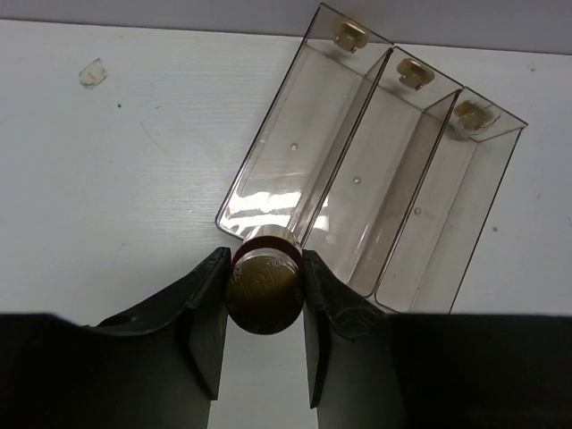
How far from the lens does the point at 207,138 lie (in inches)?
14.21

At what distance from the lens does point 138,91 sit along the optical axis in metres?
0.352

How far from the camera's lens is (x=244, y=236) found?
360mm

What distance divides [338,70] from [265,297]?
0.333m

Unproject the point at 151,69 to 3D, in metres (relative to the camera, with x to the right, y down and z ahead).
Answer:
(-0.130, -0.151, 0.355)

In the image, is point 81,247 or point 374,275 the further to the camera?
point 374,275

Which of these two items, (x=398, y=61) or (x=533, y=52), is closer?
(x=398, y=61)

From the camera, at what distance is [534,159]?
1.388ft

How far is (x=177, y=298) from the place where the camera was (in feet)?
0.294

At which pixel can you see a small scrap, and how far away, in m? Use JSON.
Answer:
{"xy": [91, 71], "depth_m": 0.346}

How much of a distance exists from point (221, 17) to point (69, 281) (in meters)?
0.298

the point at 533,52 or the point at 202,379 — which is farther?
the point at 533,52

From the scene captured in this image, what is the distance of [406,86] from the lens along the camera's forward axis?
1.229 feet

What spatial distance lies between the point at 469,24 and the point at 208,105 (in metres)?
0.291

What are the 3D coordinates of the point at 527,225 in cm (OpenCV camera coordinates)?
(29.9, 0.9, 41.7)

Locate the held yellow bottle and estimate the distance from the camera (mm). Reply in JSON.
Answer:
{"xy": [263, 290], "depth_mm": 121}

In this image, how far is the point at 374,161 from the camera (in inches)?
15.26

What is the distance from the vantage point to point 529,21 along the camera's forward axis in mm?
369

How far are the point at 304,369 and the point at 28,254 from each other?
0.955ft
